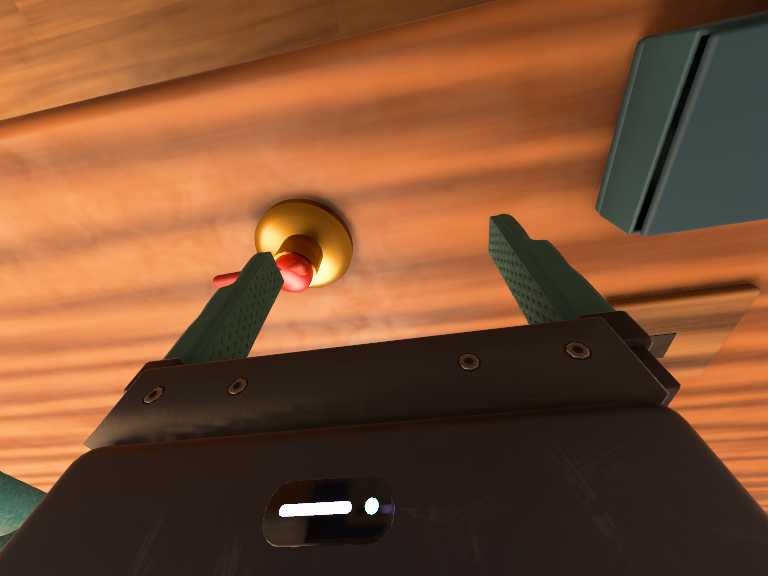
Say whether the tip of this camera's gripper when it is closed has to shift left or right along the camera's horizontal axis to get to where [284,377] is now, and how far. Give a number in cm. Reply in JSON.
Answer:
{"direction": "left", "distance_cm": 1.9}

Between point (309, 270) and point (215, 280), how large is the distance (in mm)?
65

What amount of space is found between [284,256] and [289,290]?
2.5 centimetres

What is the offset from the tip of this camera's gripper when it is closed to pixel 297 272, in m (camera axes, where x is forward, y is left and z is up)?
(0.041, 0.055, -0.009)

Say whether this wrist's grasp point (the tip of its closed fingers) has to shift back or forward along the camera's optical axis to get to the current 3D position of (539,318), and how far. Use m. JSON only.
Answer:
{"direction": "back", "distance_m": 0.055}

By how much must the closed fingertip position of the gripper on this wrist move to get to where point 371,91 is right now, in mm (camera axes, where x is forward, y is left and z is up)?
(24, 5, 99)

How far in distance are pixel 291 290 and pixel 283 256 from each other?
0.025 metres

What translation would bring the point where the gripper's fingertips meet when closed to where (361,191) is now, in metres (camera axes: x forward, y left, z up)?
(0.059, 0.014, 0.051)

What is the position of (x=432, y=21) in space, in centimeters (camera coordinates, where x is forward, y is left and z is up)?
(16.0, -2.7, 14.6)

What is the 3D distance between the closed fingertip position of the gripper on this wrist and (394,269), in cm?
9.9

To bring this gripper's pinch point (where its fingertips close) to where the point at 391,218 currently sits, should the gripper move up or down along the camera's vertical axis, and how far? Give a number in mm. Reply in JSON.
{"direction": "up", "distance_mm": 34}

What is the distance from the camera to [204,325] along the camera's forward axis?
0.107 metres

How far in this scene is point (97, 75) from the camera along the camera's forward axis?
78.4 centimetres

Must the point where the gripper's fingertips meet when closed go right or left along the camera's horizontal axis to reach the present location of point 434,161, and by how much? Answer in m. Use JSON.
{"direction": "right", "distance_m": 0.037}

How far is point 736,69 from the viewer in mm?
129

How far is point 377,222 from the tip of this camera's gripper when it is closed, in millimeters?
80

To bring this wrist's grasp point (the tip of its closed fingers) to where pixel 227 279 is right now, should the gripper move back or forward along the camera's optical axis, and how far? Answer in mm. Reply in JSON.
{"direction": "forward", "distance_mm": 46}

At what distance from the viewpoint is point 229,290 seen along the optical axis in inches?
4.89

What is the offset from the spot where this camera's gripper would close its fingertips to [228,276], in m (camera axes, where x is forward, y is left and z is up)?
(0.046, 0.103, -0.011)

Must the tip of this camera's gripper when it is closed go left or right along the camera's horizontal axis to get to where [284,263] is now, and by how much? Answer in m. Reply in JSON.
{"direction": "left", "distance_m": 0.063}
